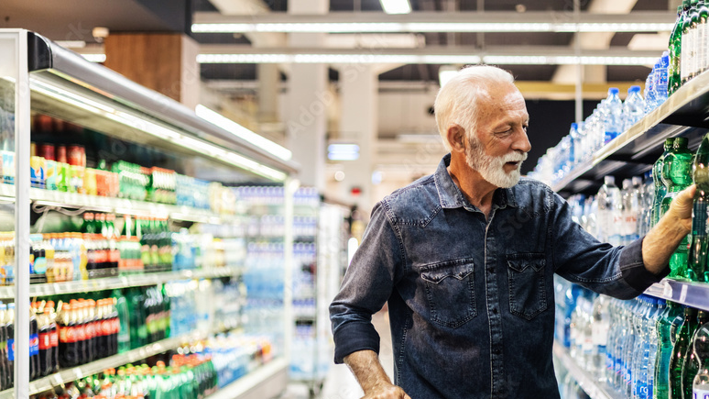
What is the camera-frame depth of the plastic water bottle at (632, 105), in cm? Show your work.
Opposite edges: (638, 86), (623, 131)
Real size parallel to the image plane ≈ 21.4 cm
Apparent size = √((638 - 623)² + (131 - 86)²) = 47 px
Focal length ≈ 750 px
Distance from the camera = focal length × real size / apparent size = 750 × 21.4 / 47 = 341.5 cm
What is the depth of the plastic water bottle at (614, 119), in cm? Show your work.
Opposite edges: (613, 87), (613, 138)
Real size parallel to the image plane ≈ 23.0 cm
Apparent size = 138 - 87 = 51 px
Distance from the camera = focal length × real size / apparent size = 750 × 23.0 / 51 = 338.2 cm
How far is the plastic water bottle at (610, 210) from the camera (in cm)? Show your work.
Opposite edges: (609, 175), (609, 243)
Real size parallel to the image plane ≈ 28.9 cm
Apparent size = 243 - 175 = 68 px
Distance from the camera = focal length × real size / apparent size = 750 × 28.9 / 68 = 318.8 cm
